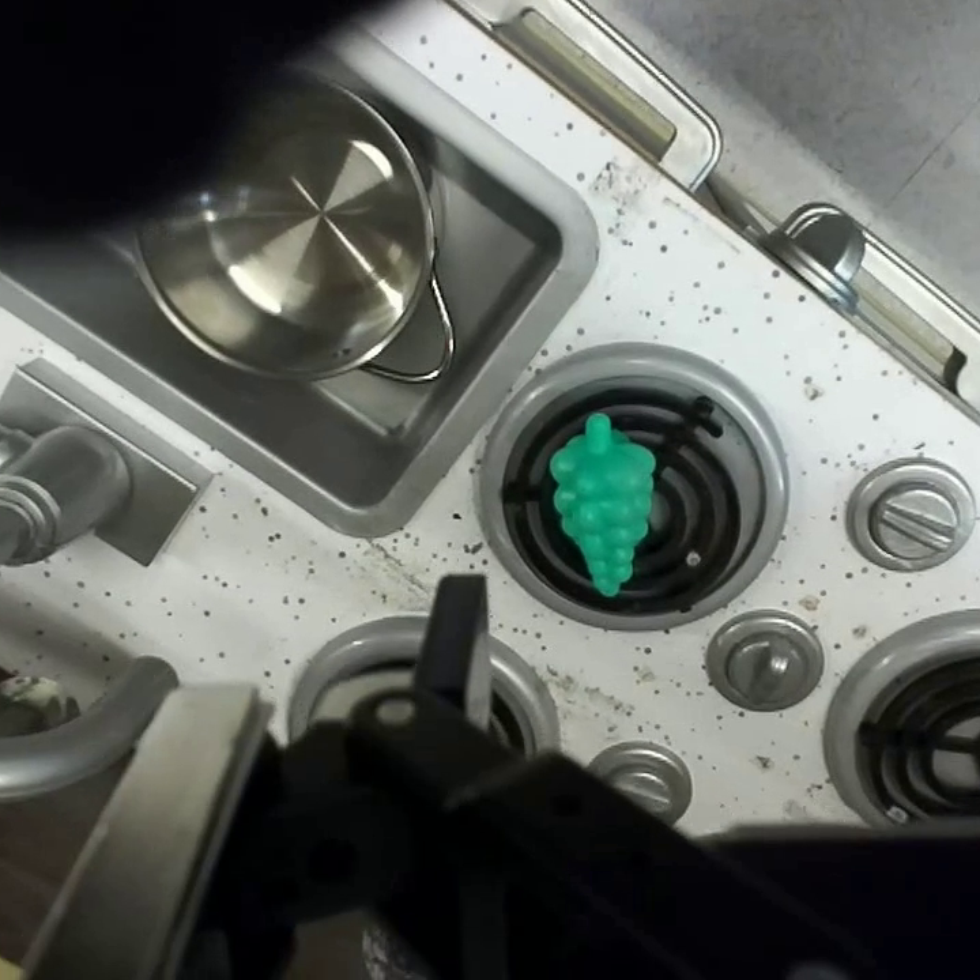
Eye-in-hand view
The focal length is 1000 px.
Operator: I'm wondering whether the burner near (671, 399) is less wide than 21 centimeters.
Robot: Yes
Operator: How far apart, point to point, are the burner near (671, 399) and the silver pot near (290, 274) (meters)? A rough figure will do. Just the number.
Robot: 0.18
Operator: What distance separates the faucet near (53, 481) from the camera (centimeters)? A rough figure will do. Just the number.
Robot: 41
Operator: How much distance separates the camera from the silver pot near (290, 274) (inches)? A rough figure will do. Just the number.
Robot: 18
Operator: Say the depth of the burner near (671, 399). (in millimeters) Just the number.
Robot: 410
